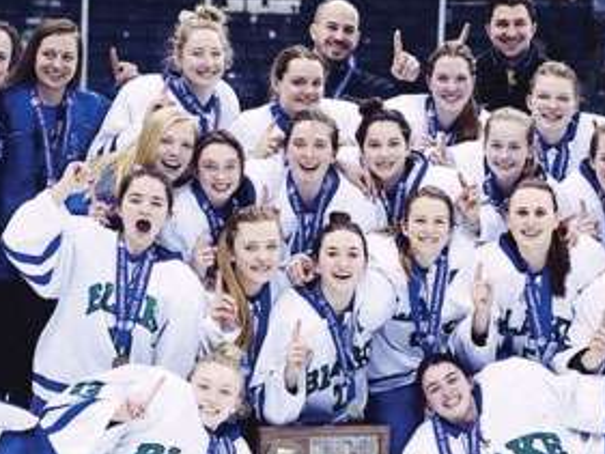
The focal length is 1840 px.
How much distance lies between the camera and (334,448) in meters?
4.35

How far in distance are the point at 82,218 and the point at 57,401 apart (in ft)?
1.87

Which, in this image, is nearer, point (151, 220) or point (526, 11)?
point (151, 220)

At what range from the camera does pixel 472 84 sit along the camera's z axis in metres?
5.34

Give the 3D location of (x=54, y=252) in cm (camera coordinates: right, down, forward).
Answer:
(-59, 6, 444)

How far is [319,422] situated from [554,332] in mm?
630

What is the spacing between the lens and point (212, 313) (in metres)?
4.45

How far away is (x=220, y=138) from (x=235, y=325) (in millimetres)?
518

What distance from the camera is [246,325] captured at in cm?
444

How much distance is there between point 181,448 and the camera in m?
4.07

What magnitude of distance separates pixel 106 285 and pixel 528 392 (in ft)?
3.43

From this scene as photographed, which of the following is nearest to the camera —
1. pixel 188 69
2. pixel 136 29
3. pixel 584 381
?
pixel 584 381

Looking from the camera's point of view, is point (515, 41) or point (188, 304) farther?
point (515, 41)

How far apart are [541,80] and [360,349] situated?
3.59 ft

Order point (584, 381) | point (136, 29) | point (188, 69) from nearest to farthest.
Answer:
point (584, 381)
point (188, 69)
point (136, 29)

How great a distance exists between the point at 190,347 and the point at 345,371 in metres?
0.38

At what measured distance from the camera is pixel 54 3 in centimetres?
1300

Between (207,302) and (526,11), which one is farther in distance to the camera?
(526,11)

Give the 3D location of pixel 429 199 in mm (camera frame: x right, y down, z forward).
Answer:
(314, -69, 4538)

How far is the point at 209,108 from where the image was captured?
5.45m

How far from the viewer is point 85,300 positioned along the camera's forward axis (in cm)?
448

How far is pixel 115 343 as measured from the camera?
4473mm

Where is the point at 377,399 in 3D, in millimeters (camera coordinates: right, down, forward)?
(191, 436, 4648)
